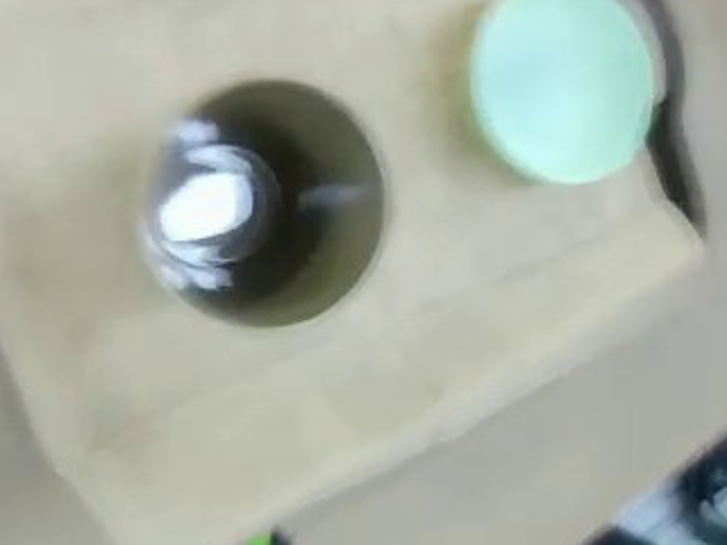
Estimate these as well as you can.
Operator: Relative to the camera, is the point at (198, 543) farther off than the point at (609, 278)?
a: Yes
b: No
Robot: b
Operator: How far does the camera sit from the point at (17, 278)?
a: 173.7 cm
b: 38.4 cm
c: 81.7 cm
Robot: b
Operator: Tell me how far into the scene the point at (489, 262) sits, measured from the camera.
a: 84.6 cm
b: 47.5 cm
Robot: b
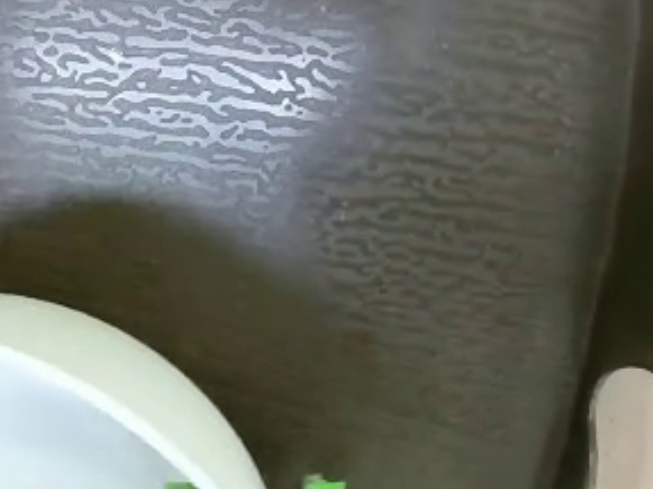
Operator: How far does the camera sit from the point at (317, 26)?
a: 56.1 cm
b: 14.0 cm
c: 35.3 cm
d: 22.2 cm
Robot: b
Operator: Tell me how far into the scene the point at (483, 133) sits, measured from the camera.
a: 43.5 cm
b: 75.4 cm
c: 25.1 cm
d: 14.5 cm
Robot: d
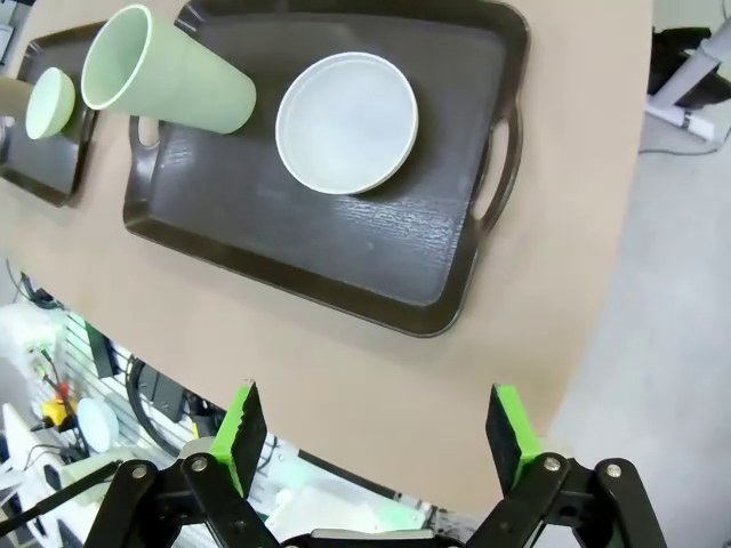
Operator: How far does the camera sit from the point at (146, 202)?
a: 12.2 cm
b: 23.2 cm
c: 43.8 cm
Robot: c
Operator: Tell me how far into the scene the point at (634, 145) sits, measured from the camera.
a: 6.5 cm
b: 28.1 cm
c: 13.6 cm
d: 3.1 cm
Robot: b
